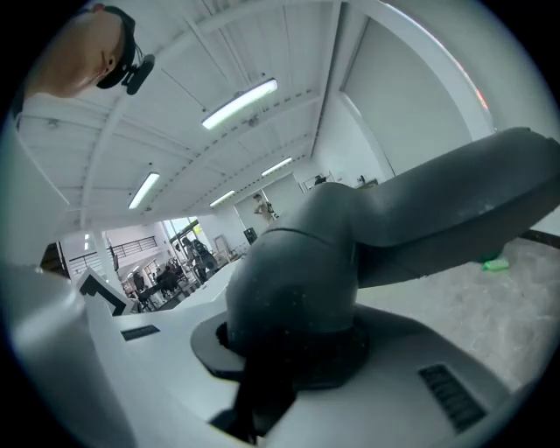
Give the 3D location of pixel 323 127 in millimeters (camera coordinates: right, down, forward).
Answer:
(1112, -2736, 3160)

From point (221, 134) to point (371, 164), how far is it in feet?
10.000

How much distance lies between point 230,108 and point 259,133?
58.55 inches

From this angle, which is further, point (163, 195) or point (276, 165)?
point (276, 165)

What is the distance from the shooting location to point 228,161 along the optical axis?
331.7cm

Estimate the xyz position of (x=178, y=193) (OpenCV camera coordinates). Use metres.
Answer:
(-3.069, -0.890, 3.202)

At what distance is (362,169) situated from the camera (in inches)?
100.15

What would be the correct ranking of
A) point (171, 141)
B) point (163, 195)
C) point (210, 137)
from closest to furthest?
point (171, 141)
point (210, 137)
point (163, 195)

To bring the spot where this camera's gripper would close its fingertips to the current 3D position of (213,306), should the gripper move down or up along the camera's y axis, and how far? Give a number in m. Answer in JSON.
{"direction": "down", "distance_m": 0.593}

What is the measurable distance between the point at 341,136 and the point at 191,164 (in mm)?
3515

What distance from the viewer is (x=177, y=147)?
1858 millimetres

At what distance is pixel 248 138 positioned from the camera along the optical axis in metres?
2.810

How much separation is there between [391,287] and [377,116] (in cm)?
246.0

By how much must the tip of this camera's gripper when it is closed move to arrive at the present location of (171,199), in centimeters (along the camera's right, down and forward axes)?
(-332.6, -80.4, 308.6)

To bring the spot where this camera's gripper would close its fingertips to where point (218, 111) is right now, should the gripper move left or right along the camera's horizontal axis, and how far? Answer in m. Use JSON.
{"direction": "left", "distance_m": 0.897}

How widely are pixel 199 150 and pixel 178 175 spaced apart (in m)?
0.844

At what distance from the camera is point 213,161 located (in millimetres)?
2921

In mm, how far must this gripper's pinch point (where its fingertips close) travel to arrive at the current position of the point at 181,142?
2949

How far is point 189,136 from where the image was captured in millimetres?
1821

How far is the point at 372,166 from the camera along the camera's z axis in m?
2.194

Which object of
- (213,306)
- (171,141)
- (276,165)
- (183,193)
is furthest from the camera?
(276,165)

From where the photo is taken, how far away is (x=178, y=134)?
162.6cm

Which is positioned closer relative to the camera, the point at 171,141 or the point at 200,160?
the point at 171,141

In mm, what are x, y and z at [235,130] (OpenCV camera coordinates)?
(-976, -1910, 2285)

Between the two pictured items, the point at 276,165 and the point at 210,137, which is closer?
the point at 210,137

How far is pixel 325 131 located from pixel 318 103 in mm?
962

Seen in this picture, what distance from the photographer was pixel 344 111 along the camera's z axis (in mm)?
2015
